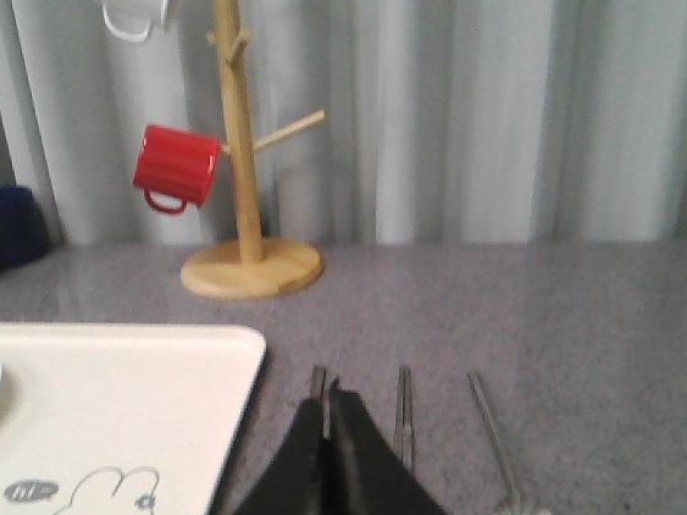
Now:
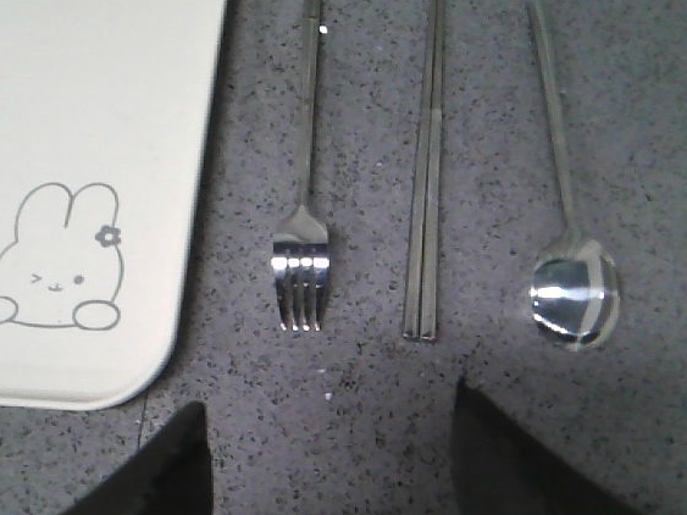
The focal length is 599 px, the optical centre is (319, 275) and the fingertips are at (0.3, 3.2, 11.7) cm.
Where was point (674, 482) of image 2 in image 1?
out of view
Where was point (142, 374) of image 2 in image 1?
out of view
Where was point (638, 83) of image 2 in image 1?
[554, 416]
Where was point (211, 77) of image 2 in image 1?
[243, 407]
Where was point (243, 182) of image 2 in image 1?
[258, 469]
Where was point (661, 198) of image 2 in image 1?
[587, 484]
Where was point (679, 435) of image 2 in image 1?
out of view
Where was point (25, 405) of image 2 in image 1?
out of view
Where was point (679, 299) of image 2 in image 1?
out of view
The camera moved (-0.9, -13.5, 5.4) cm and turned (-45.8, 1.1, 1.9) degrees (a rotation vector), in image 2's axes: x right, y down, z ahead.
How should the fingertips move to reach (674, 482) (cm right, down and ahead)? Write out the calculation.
In image 1: out of view, so can't triangulate
Depth ≈ 22.9 cm
Right of the camera ≈ 13.4 cm
Down from the camera ≈ 7.8 cm
From the fingertips = (right, down, depth) - fingertips = (13.4, 7.8, 22.9) - (0.3, 3.2, 11.7) = (13.1, 4.6, 11.2) cm
Would the fingertips close on that exact spot? no
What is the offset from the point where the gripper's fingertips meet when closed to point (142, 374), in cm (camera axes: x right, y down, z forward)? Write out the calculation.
In image 1: out of view, so can't triangulate
Depth ≈ 24.1 cm
Right of the camera = (x - centre x) × depth / focal length = (142 - 319) × 24.1 / 599 = -7.1 cm
Down from the camera = (y - centre y) × depth / focal length = (374 - 275) × 24.1 / 599 = 4.0 cm
From the fingertips = (right, down, depth) - fingertips = (-7.1, 4.0, 24.1) - (0.3, 3.2, 11.7) = (-7.4, 0.8, 12.4) cm
Would the fingertips close on that exact spot? no
